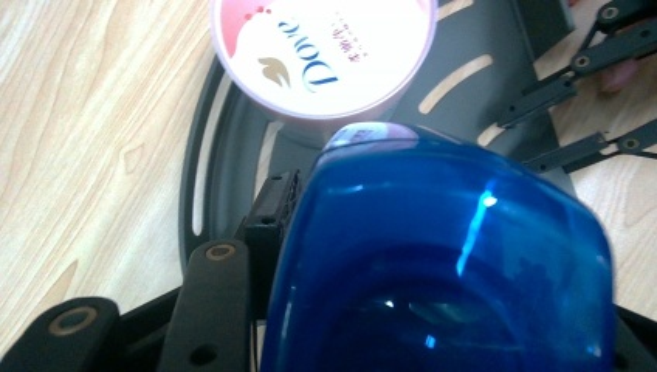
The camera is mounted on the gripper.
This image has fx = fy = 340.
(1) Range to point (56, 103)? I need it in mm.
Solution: 220 mm
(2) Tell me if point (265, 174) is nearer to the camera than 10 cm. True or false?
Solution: false
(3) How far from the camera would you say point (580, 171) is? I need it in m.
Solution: 0.202 m
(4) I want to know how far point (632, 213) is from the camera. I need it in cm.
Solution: 19.9 cm
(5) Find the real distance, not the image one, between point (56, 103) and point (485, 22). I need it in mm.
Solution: 283 mm
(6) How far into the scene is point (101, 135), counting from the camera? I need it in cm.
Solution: 21.7 cm
